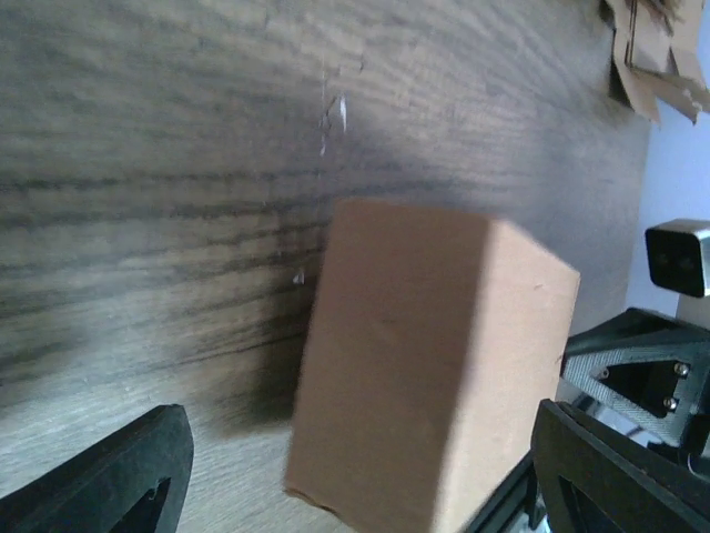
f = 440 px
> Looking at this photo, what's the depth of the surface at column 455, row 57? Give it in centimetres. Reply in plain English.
The depth is 21.5 cm.
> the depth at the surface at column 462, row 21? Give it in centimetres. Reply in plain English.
Depth: 21.5 cm.
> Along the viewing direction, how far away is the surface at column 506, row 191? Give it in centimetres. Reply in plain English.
Somewhere near 28.1 cm.
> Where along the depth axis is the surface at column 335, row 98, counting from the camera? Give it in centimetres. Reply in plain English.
Its depth is about 16.0 cm.
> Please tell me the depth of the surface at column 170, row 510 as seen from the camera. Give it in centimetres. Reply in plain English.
8.4 cm, roughly.
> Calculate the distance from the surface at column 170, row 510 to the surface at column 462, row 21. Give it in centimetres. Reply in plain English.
Estimated: 23.3 cm.
